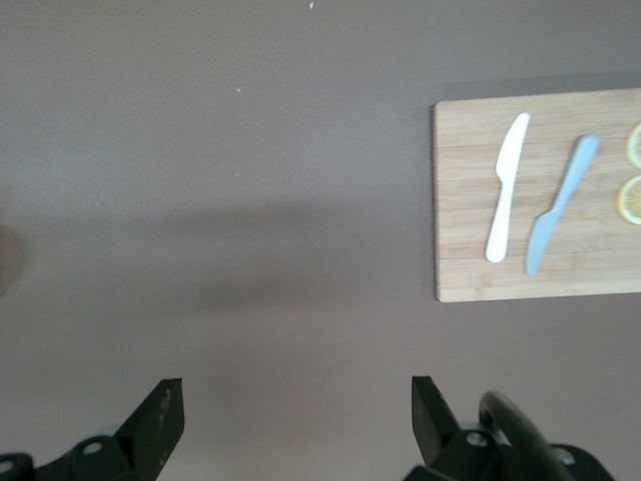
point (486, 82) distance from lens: 44.5 cm.
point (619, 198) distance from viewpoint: 45.4 cm.
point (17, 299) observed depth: 49.8 cm.
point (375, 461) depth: 52.5 cm.
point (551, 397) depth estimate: 50.4 cm.
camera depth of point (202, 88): 45.2 cm.
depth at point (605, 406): 50.5 cm.
